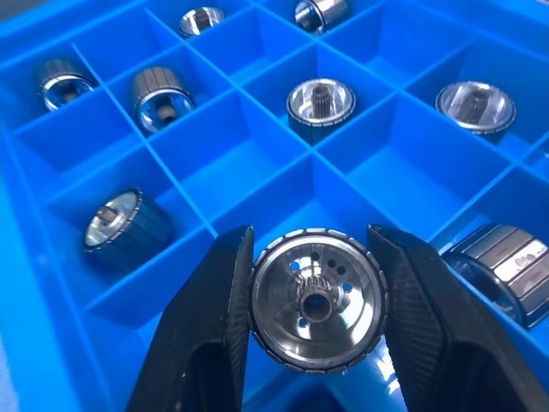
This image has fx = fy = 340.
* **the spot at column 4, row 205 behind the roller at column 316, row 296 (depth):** 0.038m
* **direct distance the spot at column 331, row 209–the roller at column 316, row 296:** 0.071m
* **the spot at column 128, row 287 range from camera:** 0.126m
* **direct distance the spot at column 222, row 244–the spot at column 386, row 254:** 0.047m
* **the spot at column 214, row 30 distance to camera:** 0.198m
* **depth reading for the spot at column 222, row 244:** 0.094m
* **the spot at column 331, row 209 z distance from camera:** 0.152m
